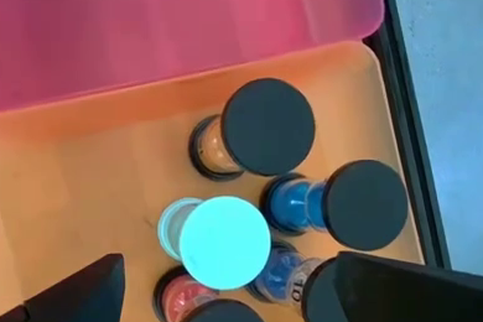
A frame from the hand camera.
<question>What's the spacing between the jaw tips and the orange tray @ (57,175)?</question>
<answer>193 mm</answer>
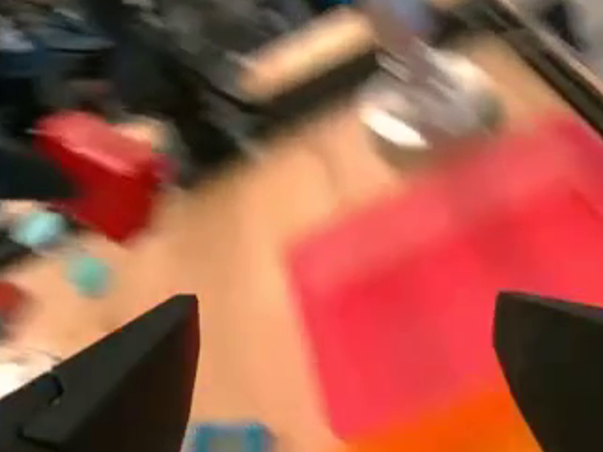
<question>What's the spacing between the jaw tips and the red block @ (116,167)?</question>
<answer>208 mm</answer>
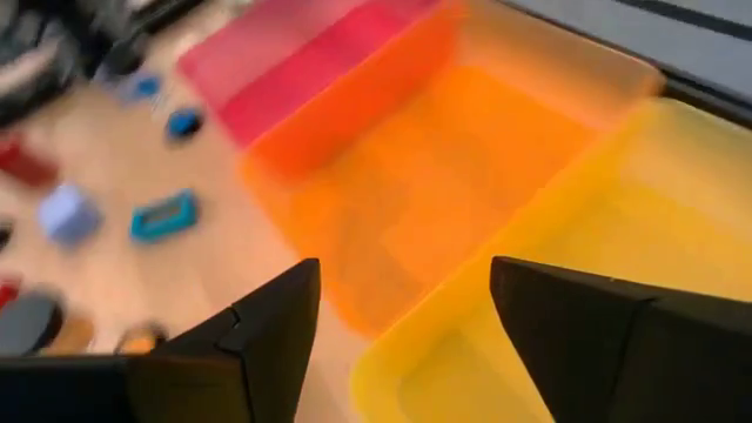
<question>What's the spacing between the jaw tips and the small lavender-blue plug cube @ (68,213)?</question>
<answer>416 mm</answer>
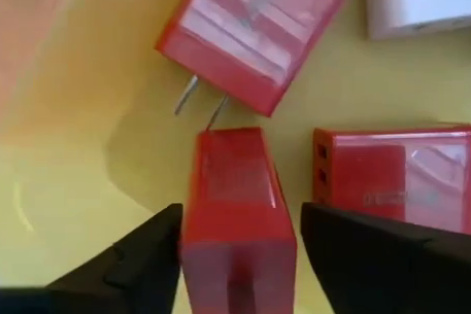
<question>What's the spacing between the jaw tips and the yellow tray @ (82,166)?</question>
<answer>79 mm</answer>
